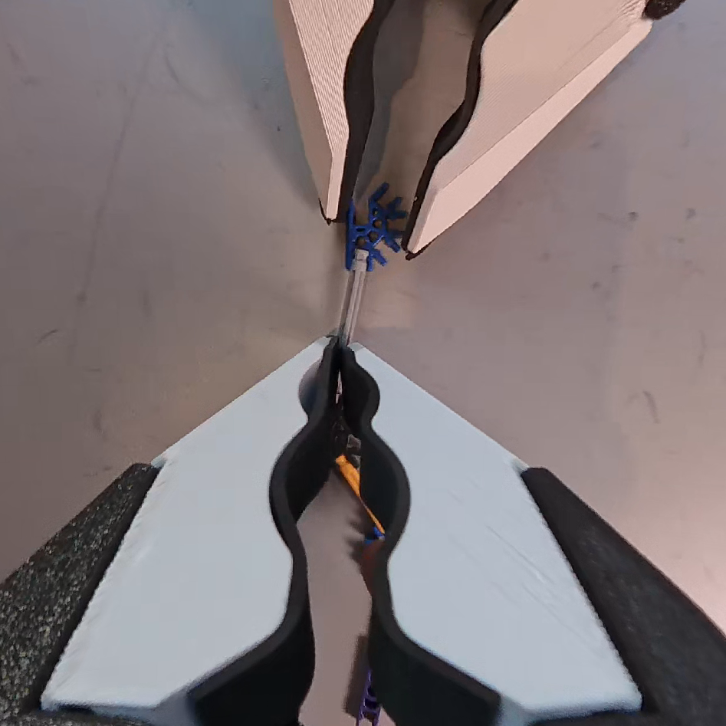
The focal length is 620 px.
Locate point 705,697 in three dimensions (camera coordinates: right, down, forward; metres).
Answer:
(0.036, 0.036, 0.063)

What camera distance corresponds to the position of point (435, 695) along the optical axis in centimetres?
6.6

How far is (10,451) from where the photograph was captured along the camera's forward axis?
0.529ft

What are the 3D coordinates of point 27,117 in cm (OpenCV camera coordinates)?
(-8.5, -6.1, 16.0)

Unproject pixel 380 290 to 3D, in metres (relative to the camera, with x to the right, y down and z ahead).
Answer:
(0.004, -0.017, 0.160)

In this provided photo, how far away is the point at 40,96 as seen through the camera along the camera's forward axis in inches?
6.28

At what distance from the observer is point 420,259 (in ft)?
0.524

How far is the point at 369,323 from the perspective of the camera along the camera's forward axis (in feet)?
0.526

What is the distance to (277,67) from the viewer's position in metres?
0.159

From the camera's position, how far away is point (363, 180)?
15.9 centimetres

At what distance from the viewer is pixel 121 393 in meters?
0.161

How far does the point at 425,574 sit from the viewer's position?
7.7cm
